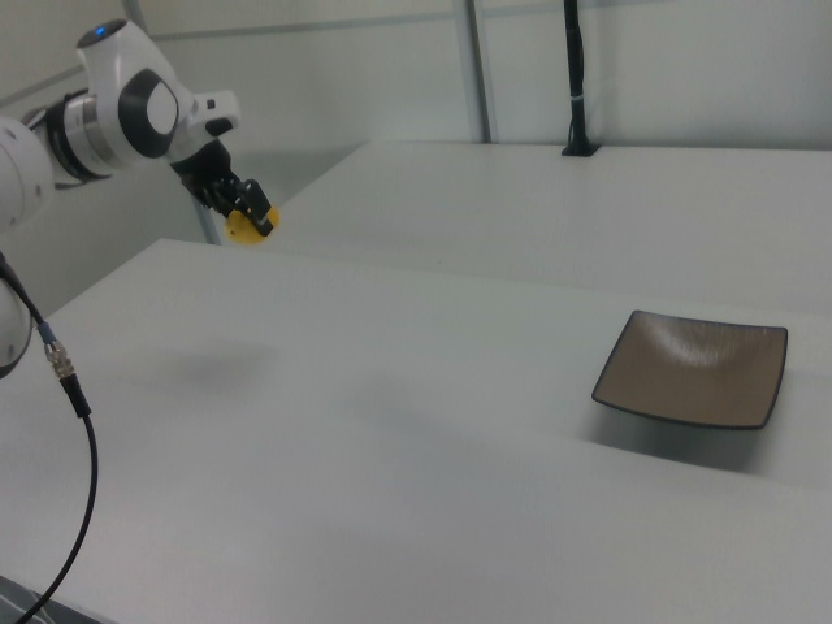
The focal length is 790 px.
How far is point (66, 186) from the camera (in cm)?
96.2
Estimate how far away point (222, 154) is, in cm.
107.4
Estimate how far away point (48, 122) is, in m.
0.908
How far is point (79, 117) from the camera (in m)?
0.894
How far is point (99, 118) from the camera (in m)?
0.886
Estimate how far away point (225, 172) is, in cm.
107.8
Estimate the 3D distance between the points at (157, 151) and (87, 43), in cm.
14.4
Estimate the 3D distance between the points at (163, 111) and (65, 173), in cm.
13.7
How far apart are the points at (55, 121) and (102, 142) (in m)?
0.064
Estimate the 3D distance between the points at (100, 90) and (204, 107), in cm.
15.3
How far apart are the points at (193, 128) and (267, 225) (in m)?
0.194
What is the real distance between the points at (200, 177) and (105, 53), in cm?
20.6
